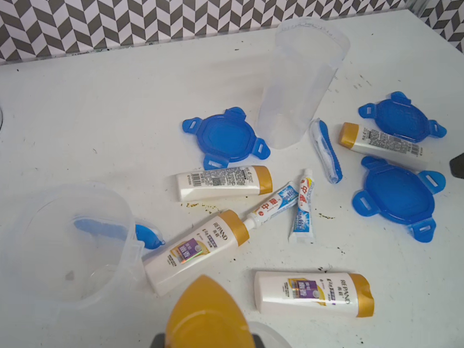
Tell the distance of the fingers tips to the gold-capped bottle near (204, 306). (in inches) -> 0.9 in
